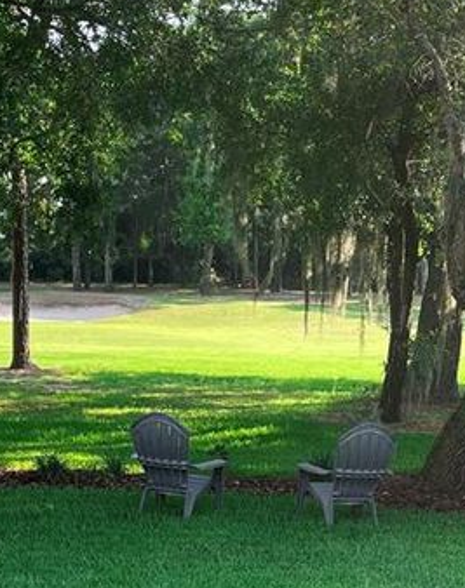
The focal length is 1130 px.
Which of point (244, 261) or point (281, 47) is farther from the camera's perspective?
point (244, 261)

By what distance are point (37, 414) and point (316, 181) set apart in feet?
17.2

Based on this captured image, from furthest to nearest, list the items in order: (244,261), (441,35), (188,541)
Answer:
(244,261), (441,35), (188,541)

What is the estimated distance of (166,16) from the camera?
10063 millimetres

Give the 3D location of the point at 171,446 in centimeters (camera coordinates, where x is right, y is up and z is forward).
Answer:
(-47, -118, 876)

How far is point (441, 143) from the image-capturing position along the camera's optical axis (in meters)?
10.9

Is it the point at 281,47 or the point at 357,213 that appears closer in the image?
the point at 281,47

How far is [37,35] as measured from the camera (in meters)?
10.4

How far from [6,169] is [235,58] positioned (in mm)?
3425

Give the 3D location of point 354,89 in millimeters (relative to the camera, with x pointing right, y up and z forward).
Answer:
(1225, 2053, 11266)

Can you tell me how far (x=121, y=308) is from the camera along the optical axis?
149ft

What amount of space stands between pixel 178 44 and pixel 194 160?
3.92m

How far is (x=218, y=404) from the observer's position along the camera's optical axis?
1663 centimetres

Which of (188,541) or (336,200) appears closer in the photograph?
(188,541)

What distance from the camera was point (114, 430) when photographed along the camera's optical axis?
13.8 metres

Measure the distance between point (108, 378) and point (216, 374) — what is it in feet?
8.04

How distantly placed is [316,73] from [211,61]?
106 centimetres

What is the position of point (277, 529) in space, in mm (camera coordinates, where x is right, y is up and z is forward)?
(336, -1742, 8308)

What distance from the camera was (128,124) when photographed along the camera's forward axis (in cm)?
1137

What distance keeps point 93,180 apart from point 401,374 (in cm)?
475

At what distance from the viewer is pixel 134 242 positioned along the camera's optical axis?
185 ft

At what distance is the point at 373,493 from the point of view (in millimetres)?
8730

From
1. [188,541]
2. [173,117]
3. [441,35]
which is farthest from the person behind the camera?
[173,117]
